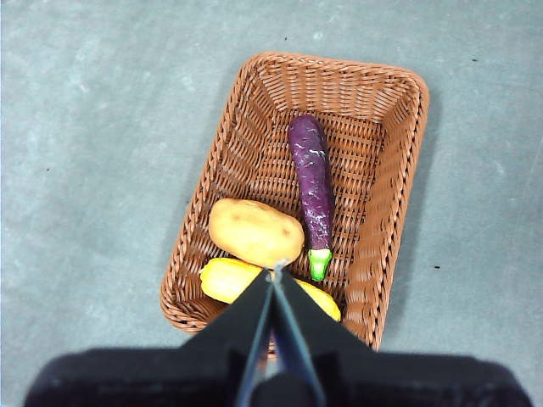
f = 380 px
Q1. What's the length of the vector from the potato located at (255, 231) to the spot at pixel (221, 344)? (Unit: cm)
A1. 26.3 centimeters

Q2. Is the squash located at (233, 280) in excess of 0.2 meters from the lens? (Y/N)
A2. Y

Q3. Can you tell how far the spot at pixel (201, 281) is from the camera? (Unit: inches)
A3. 14.6 inches

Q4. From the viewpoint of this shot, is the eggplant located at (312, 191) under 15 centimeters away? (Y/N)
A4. N

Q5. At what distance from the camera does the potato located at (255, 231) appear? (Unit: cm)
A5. 34.2 centimeters

